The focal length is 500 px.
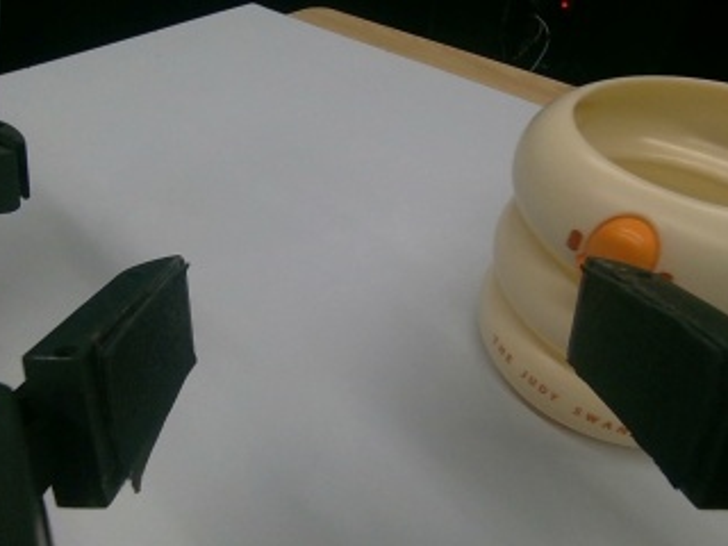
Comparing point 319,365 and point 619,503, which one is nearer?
point 619,503

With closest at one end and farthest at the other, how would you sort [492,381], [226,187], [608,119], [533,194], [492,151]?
[533,194] < [608,119] < [492,381] < [226,187] < [492,151]

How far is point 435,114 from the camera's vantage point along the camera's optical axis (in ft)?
1.19

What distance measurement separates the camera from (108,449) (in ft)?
0.22

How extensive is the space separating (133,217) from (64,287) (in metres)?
0.06

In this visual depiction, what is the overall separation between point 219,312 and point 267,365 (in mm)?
37

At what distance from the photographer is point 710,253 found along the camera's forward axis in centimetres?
11.7

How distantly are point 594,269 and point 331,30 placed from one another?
1.673 feet

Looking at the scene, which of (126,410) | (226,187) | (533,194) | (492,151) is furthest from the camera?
(492,151)

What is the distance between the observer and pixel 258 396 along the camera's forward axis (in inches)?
7.54

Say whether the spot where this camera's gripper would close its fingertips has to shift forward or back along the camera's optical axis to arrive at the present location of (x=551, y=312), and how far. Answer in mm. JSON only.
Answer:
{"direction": "forward", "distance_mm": 42}

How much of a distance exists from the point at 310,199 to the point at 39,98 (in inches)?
9.72

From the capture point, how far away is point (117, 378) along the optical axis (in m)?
0.07

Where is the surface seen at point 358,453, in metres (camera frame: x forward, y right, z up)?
(0.177, -0.002, -0.065)

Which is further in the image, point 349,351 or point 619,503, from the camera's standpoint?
point 349,351

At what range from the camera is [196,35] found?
463 millimetres

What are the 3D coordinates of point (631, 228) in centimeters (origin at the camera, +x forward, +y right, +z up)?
(12.2, 6.5, 1.1)

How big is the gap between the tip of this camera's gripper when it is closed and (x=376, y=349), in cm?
10.0

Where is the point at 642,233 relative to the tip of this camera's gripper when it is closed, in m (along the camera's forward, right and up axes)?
(0.008, 0.063, 0.016)

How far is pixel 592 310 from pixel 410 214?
7.40 inches

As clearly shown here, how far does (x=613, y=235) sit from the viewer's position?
124 mm

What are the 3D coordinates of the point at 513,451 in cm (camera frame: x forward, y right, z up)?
(17.9, 5.3, -6.4)

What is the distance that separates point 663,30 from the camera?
135.2cm

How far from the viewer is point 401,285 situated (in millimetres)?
237

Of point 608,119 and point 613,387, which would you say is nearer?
point 613,387

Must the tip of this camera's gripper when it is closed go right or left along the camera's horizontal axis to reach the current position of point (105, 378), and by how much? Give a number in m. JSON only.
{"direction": "left", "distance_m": 0.038}

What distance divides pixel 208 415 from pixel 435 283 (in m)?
0.12
